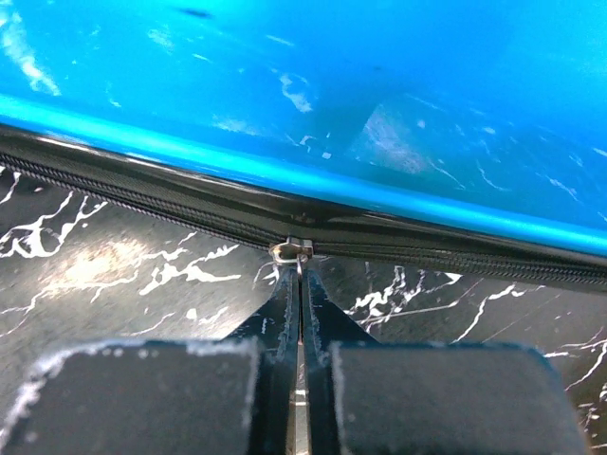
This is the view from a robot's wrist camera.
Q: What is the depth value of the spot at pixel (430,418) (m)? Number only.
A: 0.030
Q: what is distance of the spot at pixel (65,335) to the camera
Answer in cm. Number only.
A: 23.7
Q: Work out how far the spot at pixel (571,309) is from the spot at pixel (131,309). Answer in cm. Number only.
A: 29.7
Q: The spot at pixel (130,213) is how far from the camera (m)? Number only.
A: 0.245
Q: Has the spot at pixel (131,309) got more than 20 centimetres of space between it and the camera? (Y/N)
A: Y.
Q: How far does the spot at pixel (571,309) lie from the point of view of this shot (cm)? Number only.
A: 25.3
